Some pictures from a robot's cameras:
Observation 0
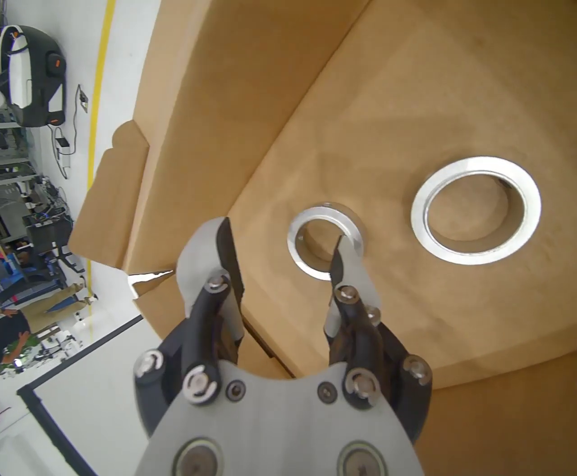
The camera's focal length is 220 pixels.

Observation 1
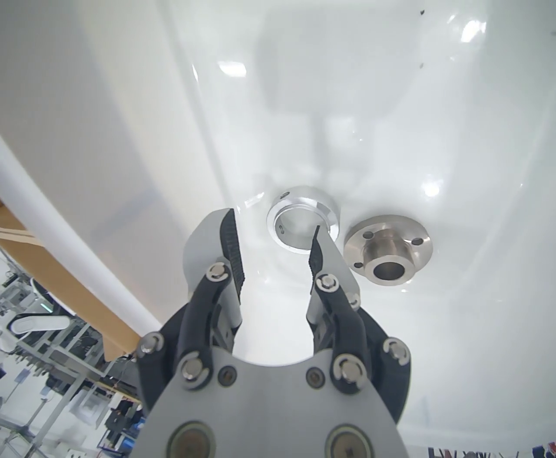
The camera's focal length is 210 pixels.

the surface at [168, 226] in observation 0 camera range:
16.3 cm.
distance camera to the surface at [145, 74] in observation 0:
26.8 cm.
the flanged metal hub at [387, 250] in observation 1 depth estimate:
12.6 cm.
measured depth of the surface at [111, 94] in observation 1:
12.8 cm.
